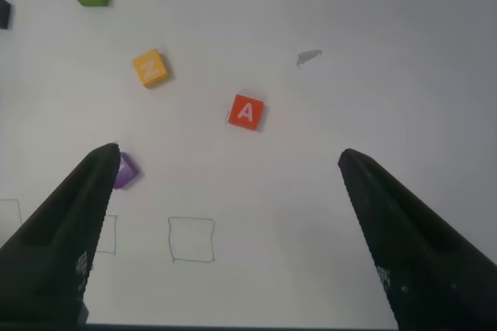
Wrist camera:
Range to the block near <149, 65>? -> 315 millimetres
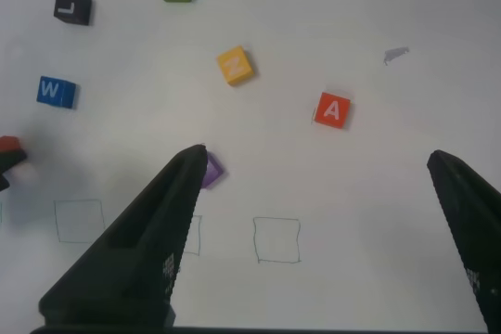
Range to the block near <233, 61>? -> 312 millimetres
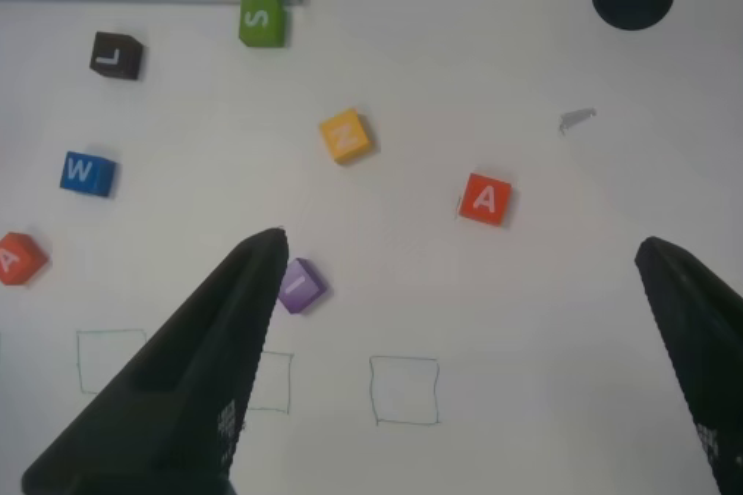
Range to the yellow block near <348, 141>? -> 343 millimetres
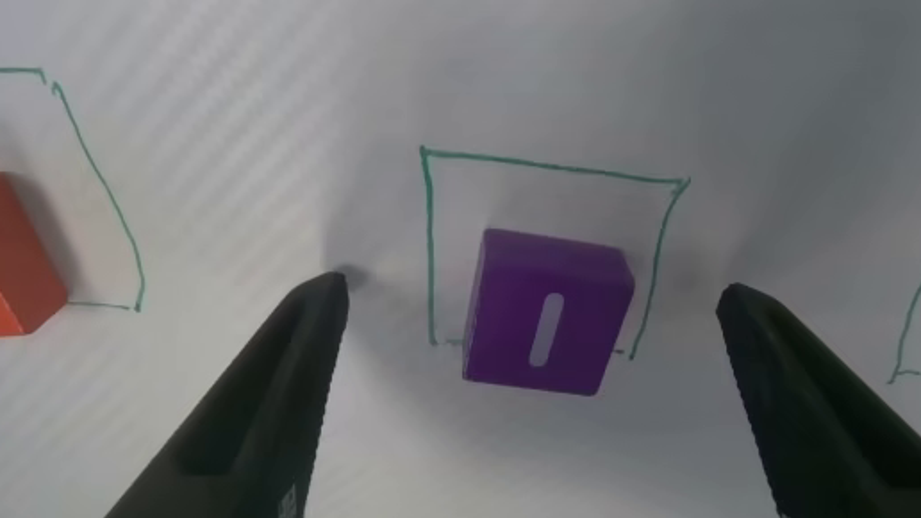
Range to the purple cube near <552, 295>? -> 112 millimetres
